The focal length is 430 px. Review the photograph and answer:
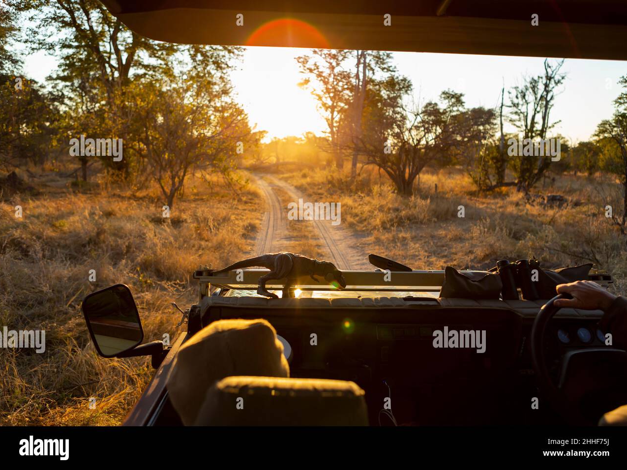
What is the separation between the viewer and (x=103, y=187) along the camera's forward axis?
15116 millimetres

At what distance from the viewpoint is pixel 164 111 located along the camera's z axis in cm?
1270

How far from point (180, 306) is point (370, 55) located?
23.1 meters

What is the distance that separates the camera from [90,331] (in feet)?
6.06

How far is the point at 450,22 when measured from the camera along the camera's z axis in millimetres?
1721

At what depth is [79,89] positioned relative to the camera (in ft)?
57.6

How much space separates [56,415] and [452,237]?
7845mm

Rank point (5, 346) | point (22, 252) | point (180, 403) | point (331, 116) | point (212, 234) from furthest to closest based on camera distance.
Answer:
1. point (331, 116)
2. point (212, 234)
3. point (22, 252)
4. point (5, 346)
5. point (180, 403)

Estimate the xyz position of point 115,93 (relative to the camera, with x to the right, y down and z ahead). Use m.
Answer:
(-6.16, -4.40, 13.39)

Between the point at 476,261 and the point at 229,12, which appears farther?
the point at 476,261

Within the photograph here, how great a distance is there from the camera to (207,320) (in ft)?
6.07

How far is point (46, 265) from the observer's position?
19.4ft

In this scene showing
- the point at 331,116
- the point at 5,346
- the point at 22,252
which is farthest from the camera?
the point at 331,116

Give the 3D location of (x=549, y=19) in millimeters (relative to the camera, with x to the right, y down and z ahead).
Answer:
(918, -838, 1667)

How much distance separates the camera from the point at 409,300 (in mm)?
1957

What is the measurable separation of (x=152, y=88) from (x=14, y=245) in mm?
7707

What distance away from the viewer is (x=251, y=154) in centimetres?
1389

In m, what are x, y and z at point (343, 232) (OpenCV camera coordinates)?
(0.77, -0.05, 10.88)

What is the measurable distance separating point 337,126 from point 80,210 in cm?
2067

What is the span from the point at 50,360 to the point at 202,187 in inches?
571

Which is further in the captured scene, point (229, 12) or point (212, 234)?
point (212, 234)

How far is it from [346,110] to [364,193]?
13.3m

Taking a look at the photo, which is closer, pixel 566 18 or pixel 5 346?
pixel 566 18
